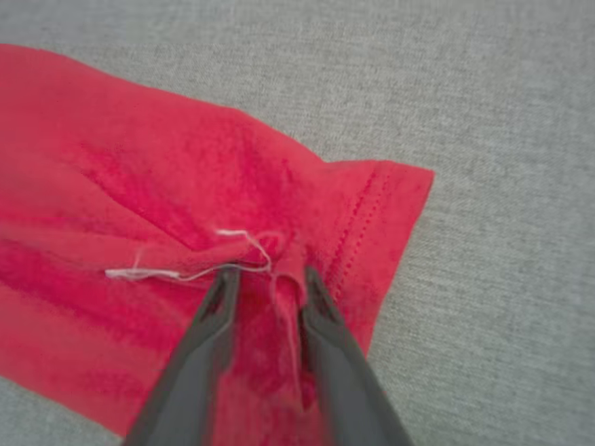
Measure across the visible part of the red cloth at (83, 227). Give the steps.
Real size ≈ 13.5 cm
Endpoints: (32, 389), (129, 83)
Apparent size = √((129 - 32)² + (389 - 83)²) = 321 px
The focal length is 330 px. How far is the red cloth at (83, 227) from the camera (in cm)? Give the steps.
Distance from the camera = focal length × real size / apparent size = 330 × 13.5 / 321 = 13.9 cm
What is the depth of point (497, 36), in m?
0.122
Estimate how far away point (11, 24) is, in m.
0.183
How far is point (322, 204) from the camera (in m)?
0.110
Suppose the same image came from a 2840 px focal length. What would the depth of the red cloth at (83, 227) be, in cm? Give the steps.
Distance from the camera = focal length × real size / apparent size = 2840 × 13.5 / 321 = 119.4 cm
